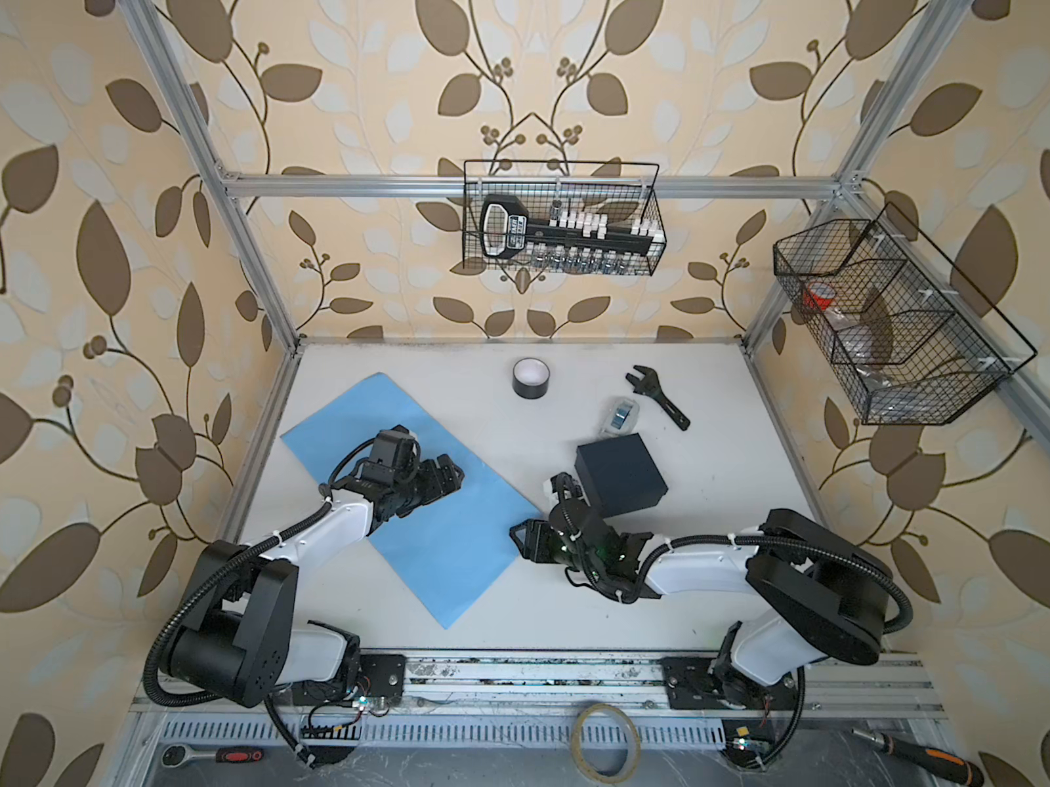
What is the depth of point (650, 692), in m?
0.75
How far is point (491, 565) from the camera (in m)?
0.88
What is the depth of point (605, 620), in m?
0.82
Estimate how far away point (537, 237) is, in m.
0.87
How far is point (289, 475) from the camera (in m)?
1.01
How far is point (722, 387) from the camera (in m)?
1.14
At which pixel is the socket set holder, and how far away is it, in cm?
(569, 241), 85.8 cm
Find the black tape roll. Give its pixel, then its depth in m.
(530, 375), 1.145 m
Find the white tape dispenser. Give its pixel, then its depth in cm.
(621, 418), 102.1 cm
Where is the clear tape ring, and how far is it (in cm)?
(629, 725), 68.0 cm
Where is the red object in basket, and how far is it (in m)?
(819, 296), 0.897 m
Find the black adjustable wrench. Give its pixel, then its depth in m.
(649, 384), 1.127 m
